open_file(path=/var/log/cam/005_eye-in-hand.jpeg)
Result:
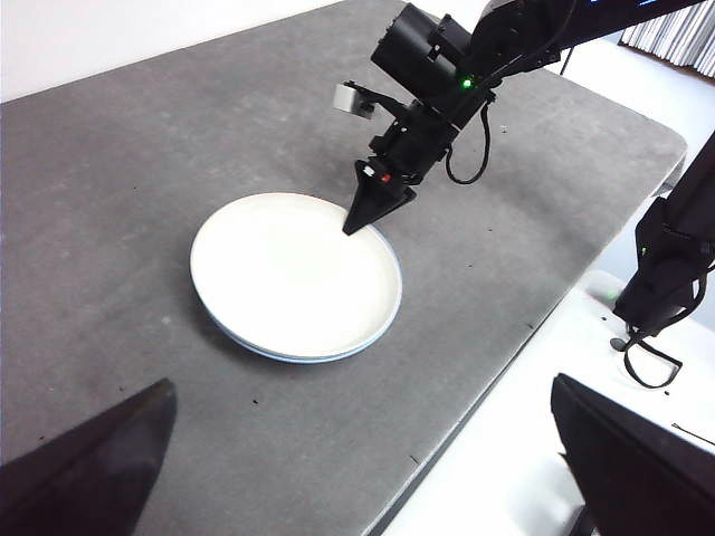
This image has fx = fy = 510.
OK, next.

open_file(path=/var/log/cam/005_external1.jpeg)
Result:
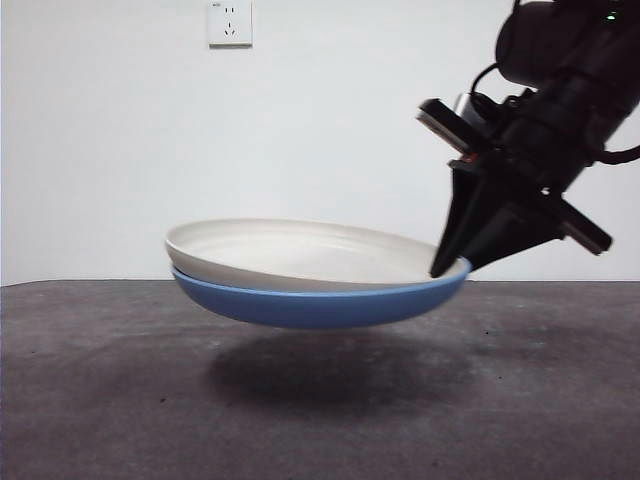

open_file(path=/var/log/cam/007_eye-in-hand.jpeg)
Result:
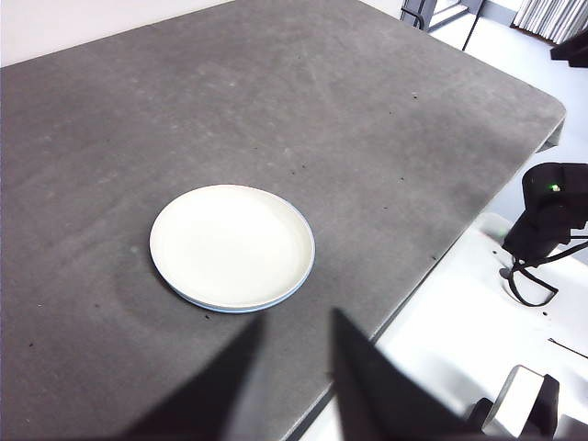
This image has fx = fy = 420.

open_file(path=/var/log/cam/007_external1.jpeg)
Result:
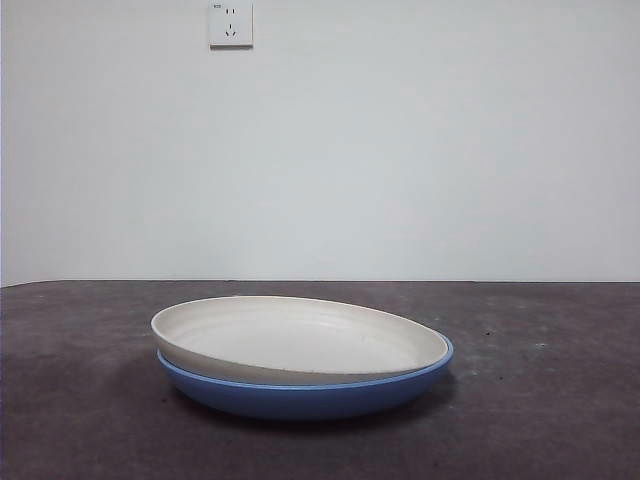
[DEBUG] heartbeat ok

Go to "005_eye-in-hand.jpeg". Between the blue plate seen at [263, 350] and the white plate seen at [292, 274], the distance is 10.3 cm.
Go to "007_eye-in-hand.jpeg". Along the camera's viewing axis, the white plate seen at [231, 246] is 54.7 cm out.
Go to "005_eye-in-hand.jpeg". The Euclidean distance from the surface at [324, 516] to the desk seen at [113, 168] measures 52.5 cm.
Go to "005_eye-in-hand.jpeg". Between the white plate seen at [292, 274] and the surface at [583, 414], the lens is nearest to the surface at [583, 414].
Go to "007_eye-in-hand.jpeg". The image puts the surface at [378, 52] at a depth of 96.5 cm.
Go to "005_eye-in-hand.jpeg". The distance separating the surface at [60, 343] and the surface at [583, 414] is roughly 52.6 cm.
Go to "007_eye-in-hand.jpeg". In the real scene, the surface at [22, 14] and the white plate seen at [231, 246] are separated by 57.3 cm, point to point.
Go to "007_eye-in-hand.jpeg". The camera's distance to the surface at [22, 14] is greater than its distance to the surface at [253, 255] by 17.1 cm.
